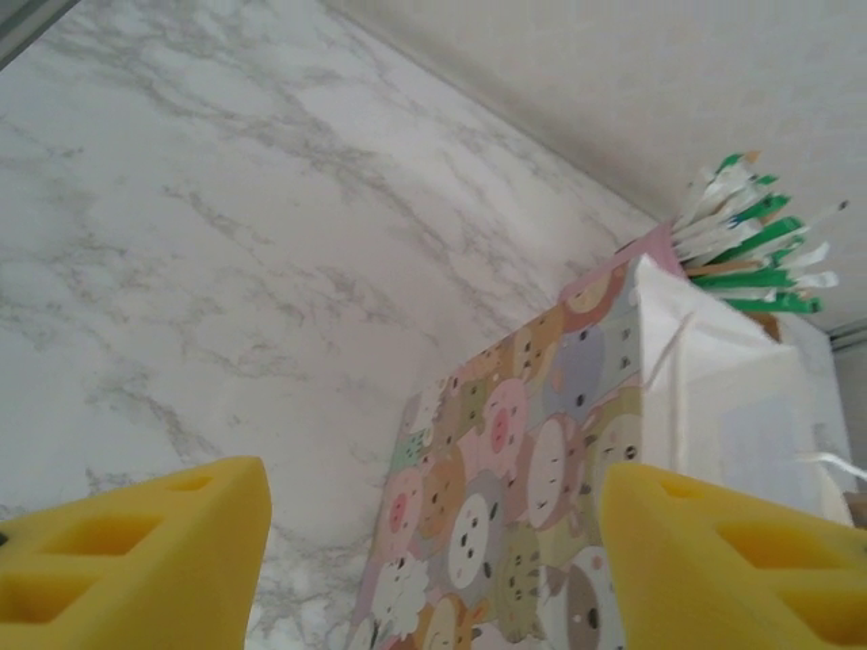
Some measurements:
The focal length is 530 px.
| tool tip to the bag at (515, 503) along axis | 121 mm |
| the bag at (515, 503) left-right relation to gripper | right |
